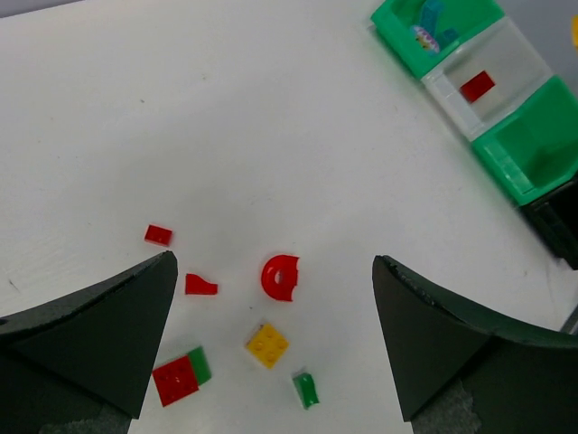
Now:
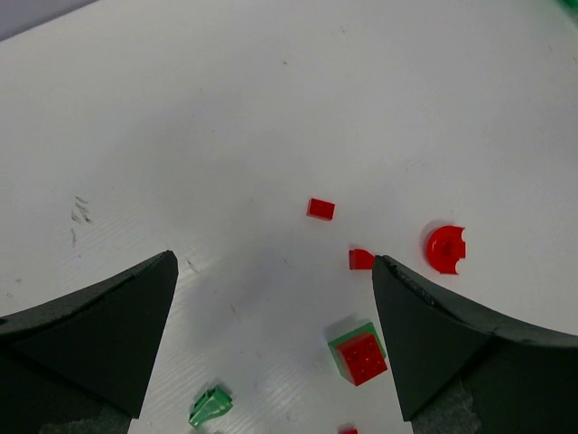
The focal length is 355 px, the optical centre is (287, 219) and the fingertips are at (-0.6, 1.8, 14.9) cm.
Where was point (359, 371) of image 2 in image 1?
[169, 391]
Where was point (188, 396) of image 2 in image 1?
out of view
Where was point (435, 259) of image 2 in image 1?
[270, 287]
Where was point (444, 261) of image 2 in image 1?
[279, 289]
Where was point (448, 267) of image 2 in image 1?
[283, 294]
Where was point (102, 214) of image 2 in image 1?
out of view
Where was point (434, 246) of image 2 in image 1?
[269, 274]
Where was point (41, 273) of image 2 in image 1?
out of view
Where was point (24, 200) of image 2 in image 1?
out of view
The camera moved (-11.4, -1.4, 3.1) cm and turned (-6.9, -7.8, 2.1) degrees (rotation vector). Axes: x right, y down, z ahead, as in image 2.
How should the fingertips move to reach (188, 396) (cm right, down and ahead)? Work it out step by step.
In image 1: out of view, so can't triangulate
Estimated depth ≈ 29.6 cm
Right of the camera ≈ -8.4 cm
Down from the camera ≈ 14.9 cm
From the fingertips = (right, down, depth) - fingertips = (-8.4, 14.9, 29.6) - (-0.6, 1.8, 14.9) = (-7.8, 13.1, 14.7) cm
Between the fingers? no
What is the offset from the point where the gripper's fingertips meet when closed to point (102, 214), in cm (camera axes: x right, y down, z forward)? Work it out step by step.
In image 1: out of view, so can't triangulate
Estimated depth ≈ 30.8 cm
Right of the camera ≈ -16.2 cm
Down from the camera ≈ -0.4 cm
From the fingertips = (right, down, depth) - fingertips = (-16.2, -0.4, 30.8) - (-0.6, 1.8, 14.9) = (-15.6, -2.2, 15.9) cm
Between the fingers? no
